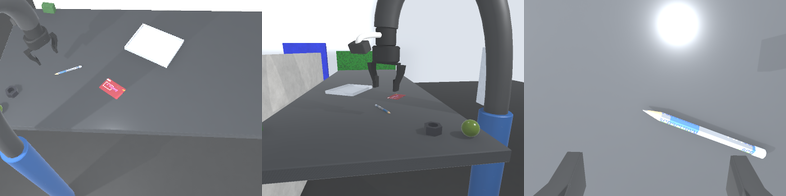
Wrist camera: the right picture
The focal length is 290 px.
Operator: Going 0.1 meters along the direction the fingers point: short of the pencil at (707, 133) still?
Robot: No
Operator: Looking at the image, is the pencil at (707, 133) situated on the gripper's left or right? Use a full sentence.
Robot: The lateral correction needed for the pencil at (707, 133) is to the right.
